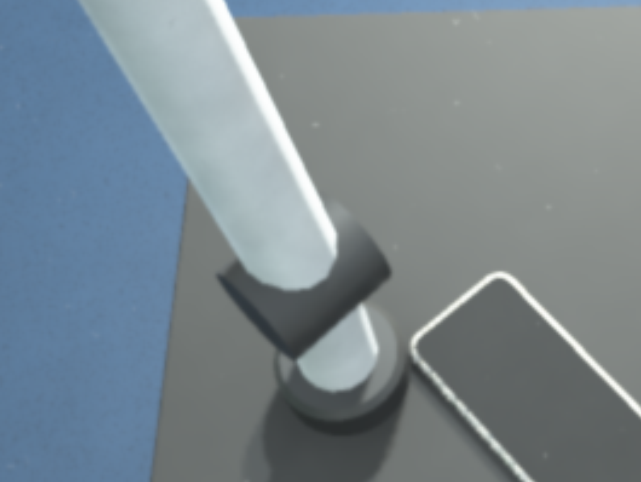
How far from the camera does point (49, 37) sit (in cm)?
167.4

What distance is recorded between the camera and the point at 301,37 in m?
0.767

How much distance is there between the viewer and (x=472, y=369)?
25.00 inches

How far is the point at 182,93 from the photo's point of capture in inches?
16.14

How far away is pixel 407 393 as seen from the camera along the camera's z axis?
0.644 meters

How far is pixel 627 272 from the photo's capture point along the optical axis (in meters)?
0.653

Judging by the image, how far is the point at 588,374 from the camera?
621mm

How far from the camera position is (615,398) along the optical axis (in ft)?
2.009
